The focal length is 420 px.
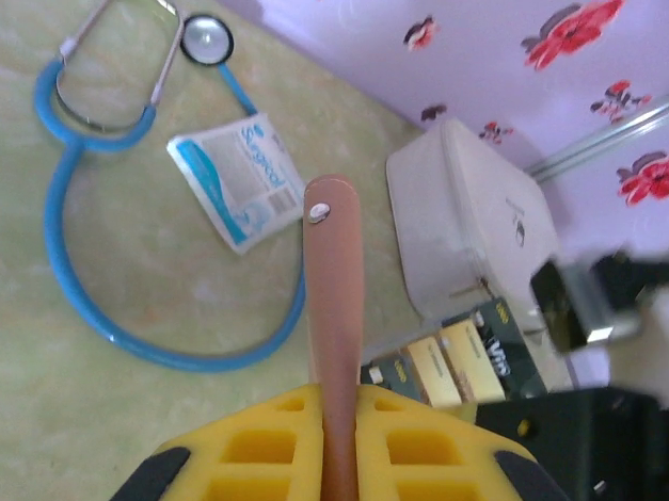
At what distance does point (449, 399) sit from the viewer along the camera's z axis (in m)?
0.31

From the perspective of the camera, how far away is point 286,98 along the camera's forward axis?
43.1 cm

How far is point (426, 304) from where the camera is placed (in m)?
0.43

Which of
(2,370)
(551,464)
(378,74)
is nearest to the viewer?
(551,464)

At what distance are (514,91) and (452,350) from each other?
18.22 inches

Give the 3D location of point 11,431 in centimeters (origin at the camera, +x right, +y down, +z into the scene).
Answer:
(-14.8, 8.3, 19.0)

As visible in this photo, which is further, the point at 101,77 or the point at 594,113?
the point at 594,113

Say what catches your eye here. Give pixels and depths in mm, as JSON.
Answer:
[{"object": "white case", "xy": [474, 228], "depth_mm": 401}, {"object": "blue-and-white packet", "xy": [239, 180], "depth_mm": 332}, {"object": "card holder", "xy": [333, 303], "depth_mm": 94}, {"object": "stethoscope tubing", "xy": [62, 260], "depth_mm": 225}]

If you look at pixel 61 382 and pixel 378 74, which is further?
pixel 378 74

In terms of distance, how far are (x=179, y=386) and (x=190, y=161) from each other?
0.16 meters

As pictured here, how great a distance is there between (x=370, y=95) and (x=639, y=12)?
13.66 inches

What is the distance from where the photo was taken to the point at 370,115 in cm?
54.2

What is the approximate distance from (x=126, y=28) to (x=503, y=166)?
437mm

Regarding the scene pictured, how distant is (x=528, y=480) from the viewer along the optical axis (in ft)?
0.20

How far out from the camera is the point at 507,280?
0.40 m

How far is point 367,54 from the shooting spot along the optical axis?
52.1 centimetres

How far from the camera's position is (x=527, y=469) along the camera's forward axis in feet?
0.21

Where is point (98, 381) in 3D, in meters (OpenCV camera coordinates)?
(-0.125, 0.070, 0.221)
